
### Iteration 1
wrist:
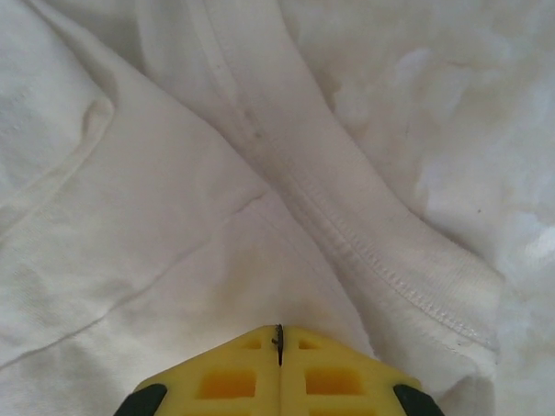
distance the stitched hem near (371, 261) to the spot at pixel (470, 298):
30mm.

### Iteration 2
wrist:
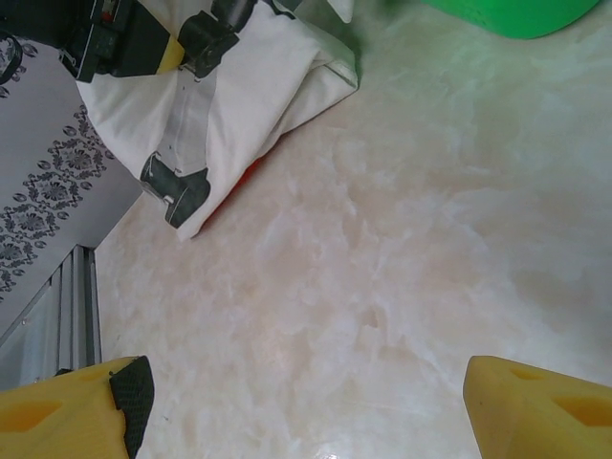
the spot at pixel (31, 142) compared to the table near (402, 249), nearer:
The table near (402, 249).
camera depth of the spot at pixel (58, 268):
577mm.
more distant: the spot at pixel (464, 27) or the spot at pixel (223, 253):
The spot at pixel (223, 253).
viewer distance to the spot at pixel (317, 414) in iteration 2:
219mm.

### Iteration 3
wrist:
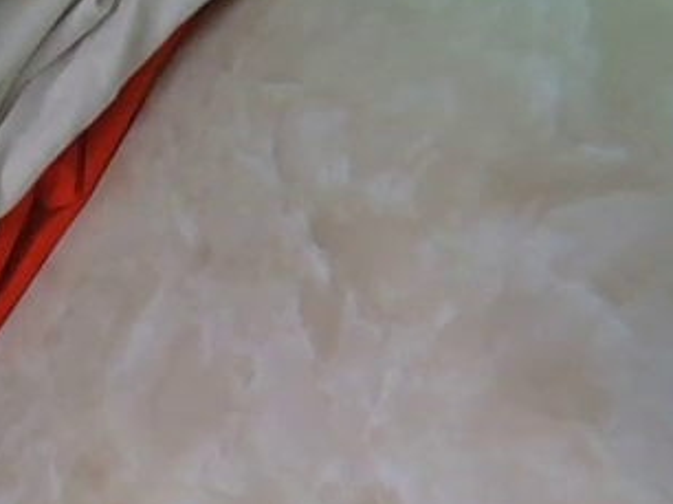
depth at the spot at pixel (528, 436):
200mm.
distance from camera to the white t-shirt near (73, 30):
324mm.
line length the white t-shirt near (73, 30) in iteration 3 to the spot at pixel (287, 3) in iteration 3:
80mm.
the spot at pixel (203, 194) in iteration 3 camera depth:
315mm.
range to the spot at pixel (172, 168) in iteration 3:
334mm.
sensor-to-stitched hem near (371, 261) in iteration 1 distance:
114mm.
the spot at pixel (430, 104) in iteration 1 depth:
110mm.
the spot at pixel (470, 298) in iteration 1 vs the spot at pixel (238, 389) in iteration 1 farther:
The spot at pixel (470, 298) in iteration 1.
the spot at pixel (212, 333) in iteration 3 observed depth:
279mm.
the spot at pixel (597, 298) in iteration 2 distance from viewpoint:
162mm.
